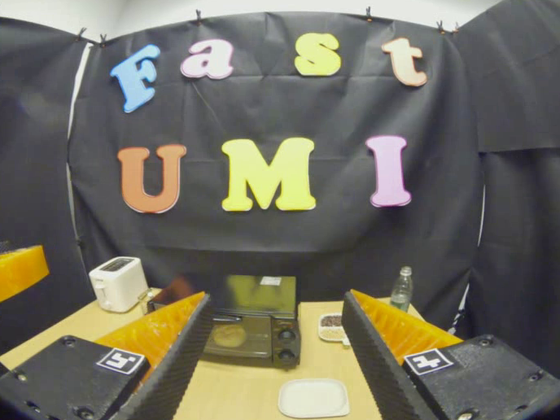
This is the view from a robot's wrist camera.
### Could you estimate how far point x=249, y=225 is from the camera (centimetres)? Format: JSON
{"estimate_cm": 99.4}

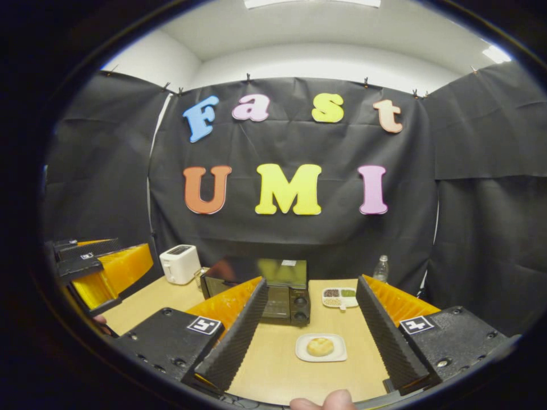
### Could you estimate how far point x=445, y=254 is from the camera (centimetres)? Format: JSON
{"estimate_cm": 64.4}

